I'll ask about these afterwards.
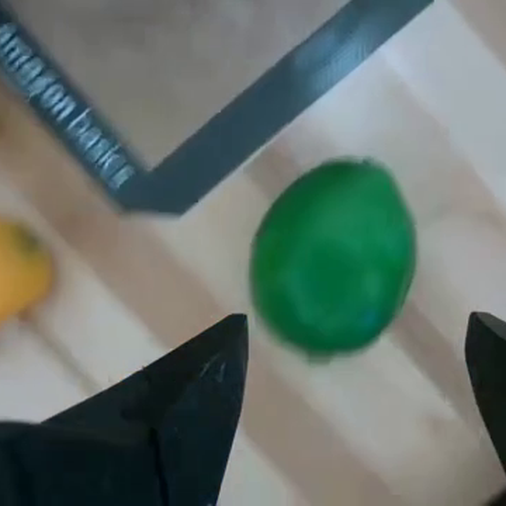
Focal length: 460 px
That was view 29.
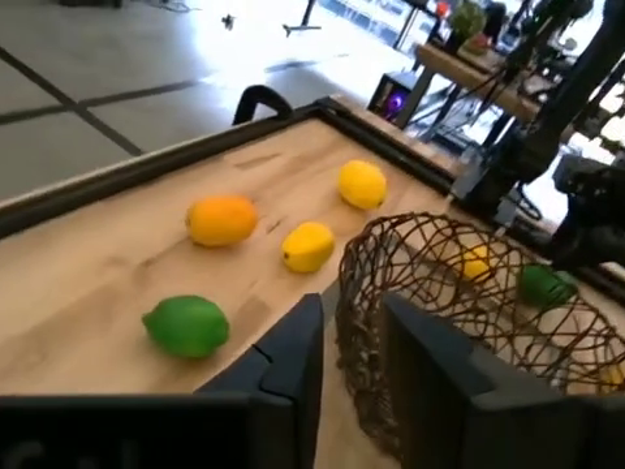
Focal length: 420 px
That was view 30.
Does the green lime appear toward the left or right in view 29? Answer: right
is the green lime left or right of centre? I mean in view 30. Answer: left
